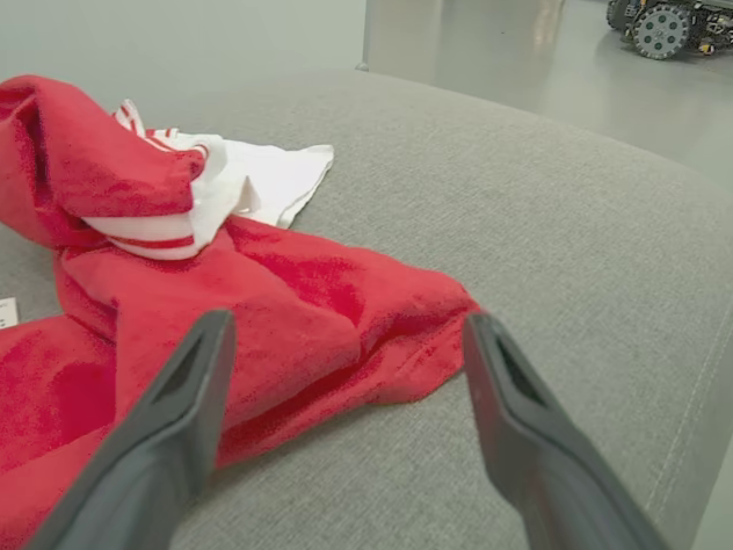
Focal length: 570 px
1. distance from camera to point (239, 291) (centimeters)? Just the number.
18.8
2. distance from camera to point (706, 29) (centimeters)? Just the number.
249.9
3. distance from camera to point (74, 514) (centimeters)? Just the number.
6.3
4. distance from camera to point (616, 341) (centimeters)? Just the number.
30.0
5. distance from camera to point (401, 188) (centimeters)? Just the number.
38.7
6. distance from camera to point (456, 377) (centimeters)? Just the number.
25.4
